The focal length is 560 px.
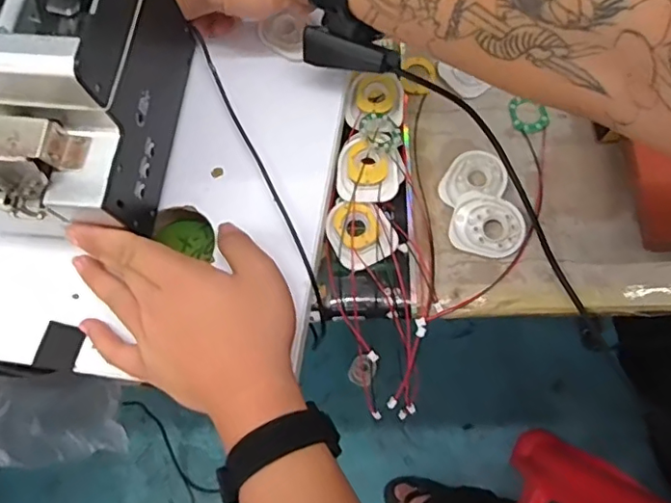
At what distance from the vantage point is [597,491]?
726 mm

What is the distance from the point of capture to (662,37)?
22.4 cm

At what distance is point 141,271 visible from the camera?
1.279 feet

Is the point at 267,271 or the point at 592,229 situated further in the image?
the point at 592,229

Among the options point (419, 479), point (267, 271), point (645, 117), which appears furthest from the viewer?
point (419, 479)

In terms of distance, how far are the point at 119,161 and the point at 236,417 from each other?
18.1 cm

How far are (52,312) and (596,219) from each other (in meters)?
0.424

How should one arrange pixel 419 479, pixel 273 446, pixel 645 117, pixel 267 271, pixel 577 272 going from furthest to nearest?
pixel 419 479, pixel 577 272, pixel 267 271, pixel 273 446, pixel 645 117

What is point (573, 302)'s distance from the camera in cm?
42.1

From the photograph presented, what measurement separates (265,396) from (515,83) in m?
0.238

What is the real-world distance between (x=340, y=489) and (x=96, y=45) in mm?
294

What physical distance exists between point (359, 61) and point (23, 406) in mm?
523

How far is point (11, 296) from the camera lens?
0.439m

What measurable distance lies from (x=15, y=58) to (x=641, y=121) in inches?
13.30

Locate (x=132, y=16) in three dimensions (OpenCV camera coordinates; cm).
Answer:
(-13.2, -15.5, 36.5)

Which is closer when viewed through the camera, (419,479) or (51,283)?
(51,283)

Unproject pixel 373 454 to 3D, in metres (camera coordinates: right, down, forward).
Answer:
(0.076, 0.379, 1.093)

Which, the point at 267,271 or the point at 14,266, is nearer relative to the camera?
the point at 267,271

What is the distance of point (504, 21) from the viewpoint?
28.4 centimetres

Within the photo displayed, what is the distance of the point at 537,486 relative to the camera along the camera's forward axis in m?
0.904

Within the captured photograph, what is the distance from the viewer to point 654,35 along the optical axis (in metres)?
0.227

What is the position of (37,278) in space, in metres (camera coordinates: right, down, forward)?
(-0.223, 0.019, 0.442)

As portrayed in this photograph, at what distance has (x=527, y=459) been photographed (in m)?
1.013
